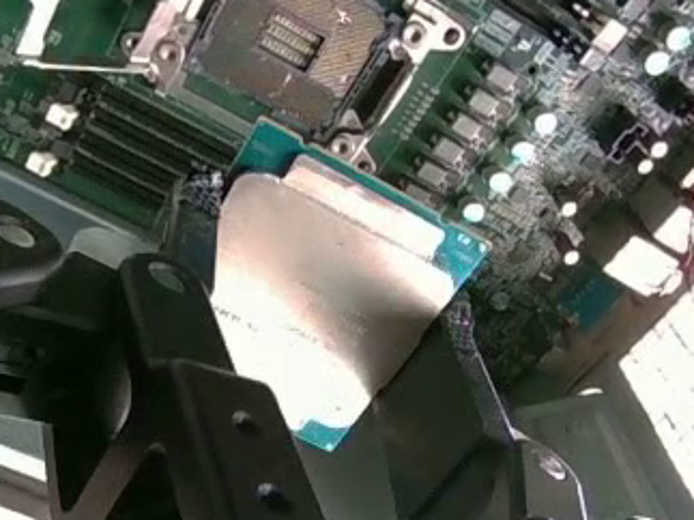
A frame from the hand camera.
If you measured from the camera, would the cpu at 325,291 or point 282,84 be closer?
The cpu at 325,291.

